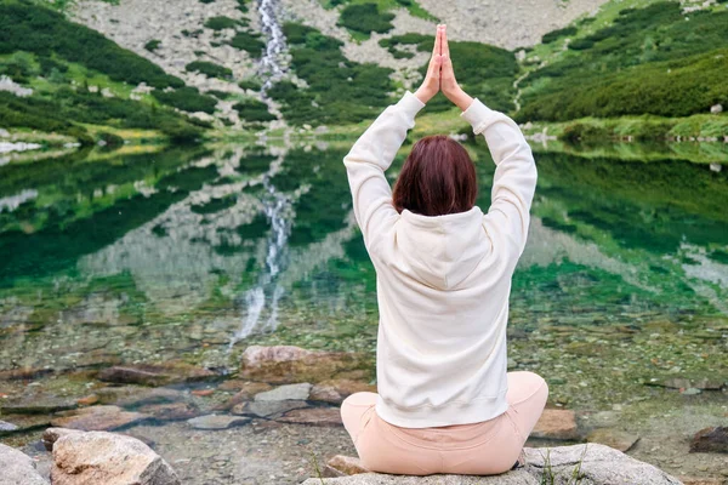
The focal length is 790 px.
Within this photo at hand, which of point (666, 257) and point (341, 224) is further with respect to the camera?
point (341, 224)

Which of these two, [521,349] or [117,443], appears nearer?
[117,443]

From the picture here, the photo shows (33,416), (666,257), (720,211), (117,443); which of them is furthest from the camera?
(720,211)

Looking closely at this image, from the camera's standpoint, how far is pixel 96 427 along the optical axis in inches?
324

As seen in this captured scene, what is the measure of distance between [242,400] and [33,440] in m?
2.19

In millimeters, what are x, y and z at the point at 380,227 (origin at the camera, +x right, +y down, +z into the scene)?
(86, -80, 4141)

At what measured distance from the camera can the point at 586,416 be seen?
8.20 metres

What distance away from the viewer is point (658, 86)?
62188mm

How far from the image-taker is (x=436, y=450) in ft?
13.8

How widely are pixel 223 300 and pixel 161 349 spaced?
11.4ft

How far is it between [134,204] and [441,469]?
91.7ft

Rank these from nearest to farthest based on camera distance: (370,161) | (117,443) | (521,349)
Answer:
(370,161)
(117,443)
(521,349)

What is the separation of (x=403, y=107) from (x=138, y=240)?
18670mm

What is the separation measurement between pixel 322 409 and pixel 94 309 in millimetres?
6884

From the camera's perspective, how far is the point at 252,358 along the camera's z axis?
33.3 feet

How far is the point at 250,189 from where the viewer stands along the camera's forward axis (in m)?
35.0

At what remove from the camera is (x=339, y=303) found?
13914mm

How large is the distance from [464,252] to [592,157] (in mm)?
44844

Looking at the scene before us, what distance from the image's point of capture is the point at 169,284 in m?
16.1

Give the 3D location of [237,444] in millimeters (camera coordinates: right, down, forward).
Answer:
(-1226, 1954, 7621)

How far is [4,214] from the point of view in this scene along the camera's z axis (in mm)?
27969

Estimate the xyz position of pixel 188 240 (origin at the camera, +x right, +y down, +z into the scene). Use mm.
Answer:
(-4819, -50, 21656)

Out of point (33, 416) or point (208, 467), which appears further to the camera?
point (33, 416)
